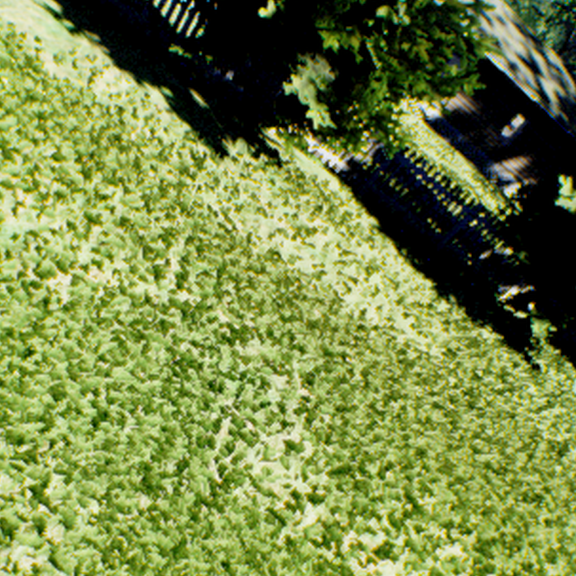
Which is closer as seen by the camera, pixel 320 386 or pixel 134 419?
pixel 134 419

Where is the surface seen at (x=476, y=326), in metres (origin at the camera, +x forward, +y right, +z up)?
(12.75, 3.67, -0.86)

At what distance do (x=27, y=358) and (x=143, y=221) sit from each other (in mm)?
2936

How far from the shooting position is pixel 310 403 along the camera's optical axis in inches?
245

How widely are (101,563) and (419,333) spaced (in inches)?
299

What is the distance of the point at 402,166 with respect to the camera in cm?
1415

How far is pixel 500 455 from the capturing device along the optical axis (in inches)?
333

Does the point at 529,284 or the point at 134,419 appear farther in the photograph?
the point at 529,284

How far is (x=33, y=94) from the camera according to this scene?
284 inches

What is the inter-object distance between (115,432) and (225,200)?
5.18 metres

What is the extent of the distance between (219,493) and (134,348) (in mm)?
1436

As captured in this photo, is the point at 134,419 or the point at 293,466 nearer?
the point at 134,419

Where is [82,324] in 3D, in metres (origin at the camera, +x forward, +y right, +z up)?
(4.82, -1.68, -0.30)

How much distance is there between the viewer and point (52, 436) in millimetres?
3682

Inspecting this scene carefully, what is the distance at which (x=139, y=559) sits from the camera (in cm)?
340

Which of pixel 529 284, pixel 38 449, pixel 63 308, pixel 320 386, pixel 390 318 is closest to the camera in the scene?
pixel 38 449

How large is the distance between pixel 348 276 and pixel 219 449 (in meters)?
5.59

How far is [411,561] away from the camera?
5191 millimetres

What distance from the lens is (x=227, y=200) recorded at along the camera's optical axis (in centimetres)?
884

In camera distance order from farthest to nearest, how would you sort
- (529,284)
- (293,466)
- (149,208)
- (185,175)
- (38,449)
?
(529,284)
(185,175)
(149,208)
(293,466)
(38,449)

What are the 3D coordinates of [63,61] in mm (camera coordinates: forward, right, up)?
(8756, -3139, 3042)

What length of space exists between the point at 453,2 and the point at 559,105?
30.7 metres

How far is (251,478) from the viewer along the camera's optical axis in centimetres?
470
